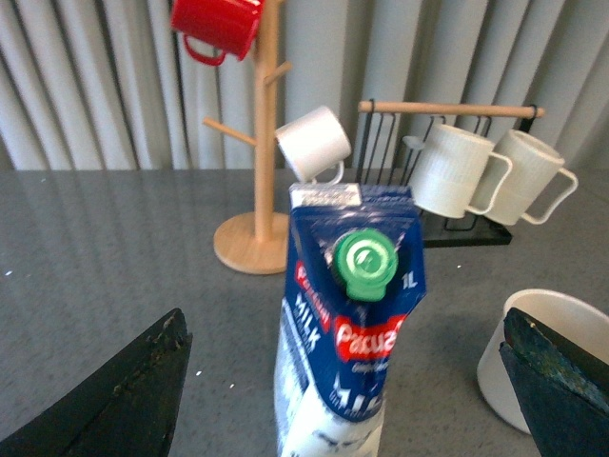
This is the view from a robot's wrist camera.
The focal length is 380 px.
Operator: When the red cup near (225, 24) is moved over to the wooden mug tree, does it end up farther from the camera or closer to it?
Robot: farther
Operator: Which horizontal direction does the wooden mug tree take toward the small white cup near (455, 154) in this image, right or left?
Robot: right
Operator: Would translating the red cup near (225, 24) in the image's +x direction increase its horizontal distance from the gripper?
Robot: no
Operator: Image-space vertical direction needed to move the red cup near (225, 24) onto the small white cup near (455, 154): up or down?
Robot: down
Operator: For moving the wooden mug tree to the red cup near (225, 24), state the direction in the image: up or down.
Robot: up
